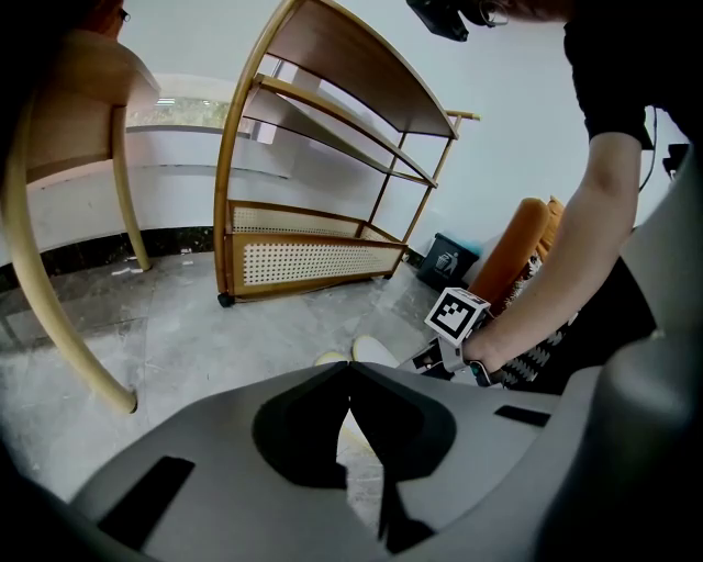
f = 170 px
Quick one: depth of the spot at (472, 277)? Roughly is fine.
Answer: Depth: 37 inches.
Of the spot at (293, 321) and the spot at (467, 269), which one is farther from the camera?
Answer: The spot at (467, 269), I'd say.
I'd like the distance from the camera to the spot at (254, 191). Roughly is fine.
Answer: Approximately 19 inches.
Of the two, the spot at (367, 131) and the spot at (288, 158), which is closest to the camera?
Answer: the spot at (367, 131)
From the spot at (472, 277), how far is the spot at (467, 269)? Roughly is fine.
Answer: They're about 10 inches apart.
Along the viewing direction, how far away is the spot at (339, 255)? Roughly is fine.
Answer: About 19 inches.
How distant is the spot at (254, 191) from the spot at (339, 255)? Roughly is fine.
Answer: Around 15 inches, point to point.
